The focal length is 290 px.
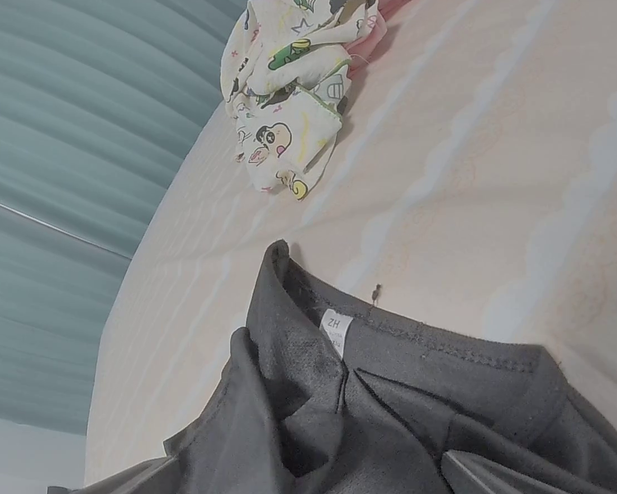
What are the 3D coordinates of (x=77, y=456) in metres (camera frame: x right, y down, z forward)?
(-1.764, 1.459, 1.415)

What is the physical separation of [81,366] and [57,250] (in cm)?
81.7

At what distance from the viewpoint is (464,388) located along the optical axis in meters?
0.083

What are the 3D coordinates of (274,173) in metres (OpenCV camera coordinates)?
(-0.029, -0.065, 0.259)

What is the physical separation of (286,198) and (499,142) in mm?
173

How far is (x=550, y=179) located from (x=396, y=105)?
0.130m

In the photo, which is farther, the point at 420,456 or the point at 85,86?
the point at 85,86

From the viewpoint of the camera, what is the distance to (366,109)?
0.765 ft

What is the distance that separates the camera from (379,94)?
0.755 feet

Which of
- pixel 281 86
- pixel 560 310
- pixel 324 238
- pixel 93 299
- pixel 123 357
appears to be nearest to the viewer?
pixel 560 310

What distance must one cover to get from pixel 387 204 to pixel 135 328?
0.583 meters

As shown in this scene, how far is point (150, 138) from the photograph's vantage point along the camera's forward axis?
1.328 meters

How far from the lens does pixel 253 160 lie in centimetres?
32.1

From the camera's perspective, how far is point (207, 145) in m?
0.777

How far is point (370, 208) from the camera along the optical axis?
17.4 centimetres

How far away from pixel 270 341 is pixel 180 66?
1.579 m

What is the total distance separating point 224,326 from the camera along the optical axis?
242 millimetres

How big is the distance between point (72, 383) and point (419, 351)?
2.311 m

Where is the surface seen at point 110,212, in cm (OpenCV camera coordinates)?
(-101.6, -22.1, 134.7)

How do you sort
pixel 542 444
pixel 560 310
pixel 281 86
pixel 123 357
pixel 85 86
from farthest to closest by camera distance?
1. pixel 85 86
2. pixel 123 357
3. pixel 281 86
4. pixel 560 310
5. pixel 542 444

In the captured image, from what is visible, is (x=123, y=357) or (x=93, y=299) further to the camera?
(x=93, y=299)

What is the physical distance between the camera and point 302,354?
0.129 metres

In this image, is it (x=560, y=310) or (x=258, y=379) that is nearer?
(x=560, y=310)
